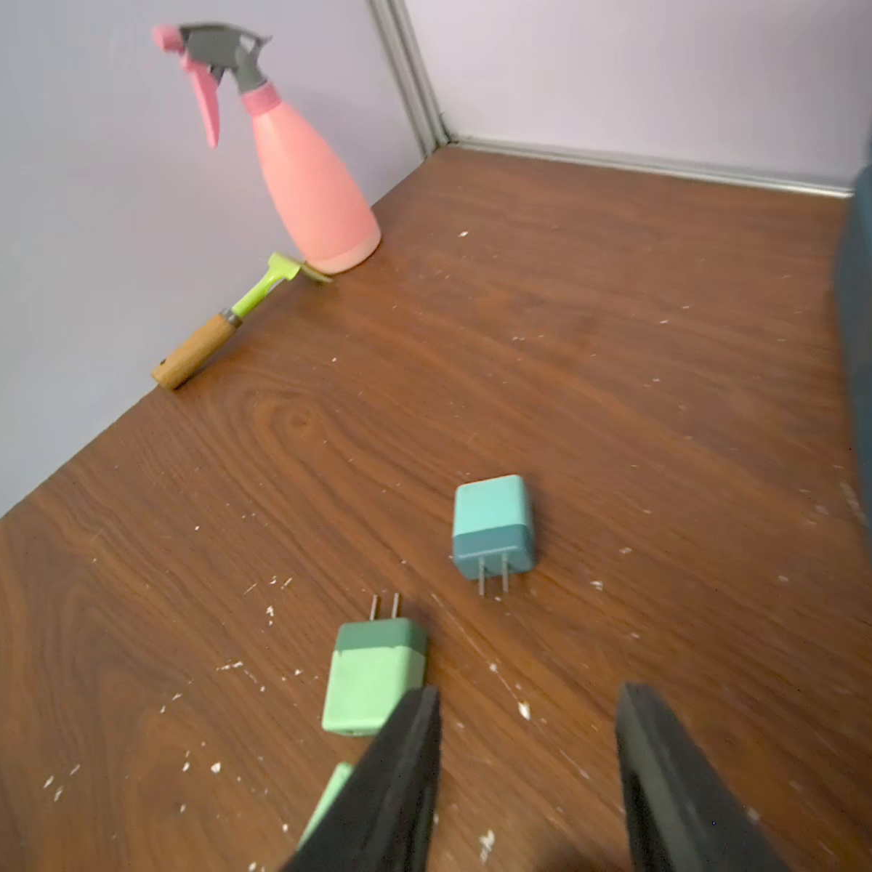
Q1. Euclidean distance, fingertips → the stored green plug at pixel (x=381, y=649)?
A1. 15.9 centimetres

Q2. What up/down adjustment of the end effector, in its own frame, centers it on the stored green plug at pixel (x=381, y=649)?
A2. down by 10.3 centimetres

